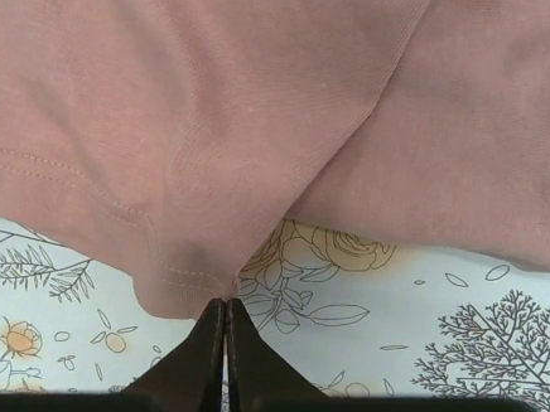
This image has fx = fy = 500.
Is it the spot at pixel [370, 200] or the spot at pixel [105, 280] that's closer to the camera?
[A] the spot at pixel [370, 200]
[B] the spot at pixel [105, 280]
A
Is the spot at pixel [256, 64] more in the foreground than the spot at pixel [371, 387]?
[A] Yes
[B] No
A
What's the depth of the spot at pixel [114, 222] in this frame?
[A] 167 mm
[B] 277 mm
A
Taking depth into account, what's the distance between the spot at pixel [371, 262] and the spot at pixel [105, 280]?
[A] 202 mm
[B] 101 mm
B
